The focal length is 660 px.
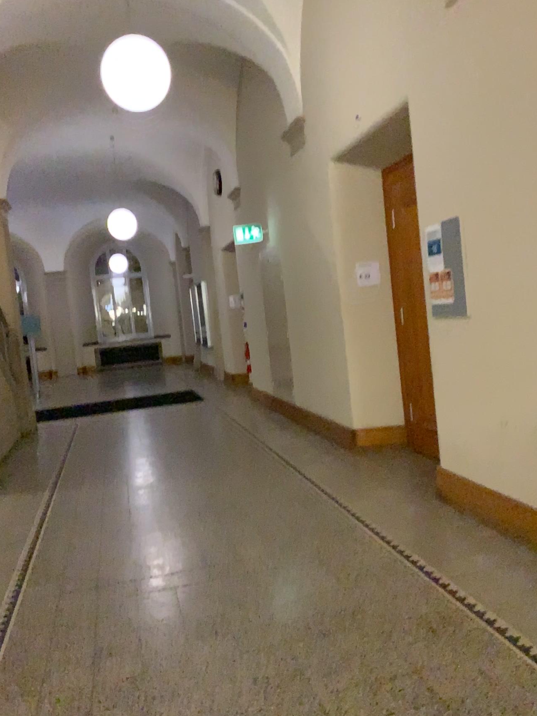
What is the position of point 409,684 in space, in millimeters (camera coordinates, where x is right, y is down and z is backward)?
(508, 1178, -2435)

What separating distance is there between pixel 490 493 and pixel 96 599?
2.30m

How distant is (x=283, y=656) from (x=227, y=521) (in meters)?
1.72

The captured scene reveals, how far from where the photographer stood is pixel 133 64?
468 cm

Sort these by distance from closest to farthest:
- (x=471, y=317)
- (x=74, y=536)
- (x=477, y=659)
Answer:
(x=477, y=659) < (x=471, y=317) < (x=74, y=536)

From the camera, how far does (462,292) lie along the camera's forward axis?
4047 millimetres

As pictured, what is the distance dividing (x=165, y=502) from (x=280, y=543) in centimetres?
125

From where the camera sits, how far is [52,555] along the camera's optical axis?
4.05 m

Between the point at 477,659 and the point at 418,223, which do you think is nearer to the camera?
the point at 477,659

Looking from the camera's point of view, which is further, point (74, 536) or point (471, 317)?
point (74, 536)

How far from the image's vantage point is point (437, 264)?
418 centimetres

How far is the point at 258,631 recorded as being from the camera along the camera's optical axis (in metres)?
2.94

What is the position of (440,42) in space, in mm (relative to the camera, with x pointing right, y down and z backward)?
(1008, -1852, -3873)

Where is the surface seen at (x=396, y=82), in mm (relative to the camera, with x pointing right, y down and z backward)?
(847, -1818, -4367)

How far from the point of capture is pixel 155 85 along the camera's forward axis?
190 inches

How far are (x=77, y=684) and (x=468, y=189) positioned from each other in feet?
10.4

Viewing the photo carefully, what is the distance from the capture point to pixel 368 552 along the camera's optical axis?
3.68 metres

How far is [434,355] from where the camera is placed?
14.8 ft

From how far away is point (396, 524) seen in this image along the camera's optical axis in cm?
406

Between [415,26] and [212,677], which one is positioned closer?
[212,677]

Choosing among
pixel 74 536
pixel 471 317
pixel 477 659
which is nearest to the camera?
pixel 477 659

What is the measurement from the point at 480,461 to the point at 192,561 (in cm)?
181

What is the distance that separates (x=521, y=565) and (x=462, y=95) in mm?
2555
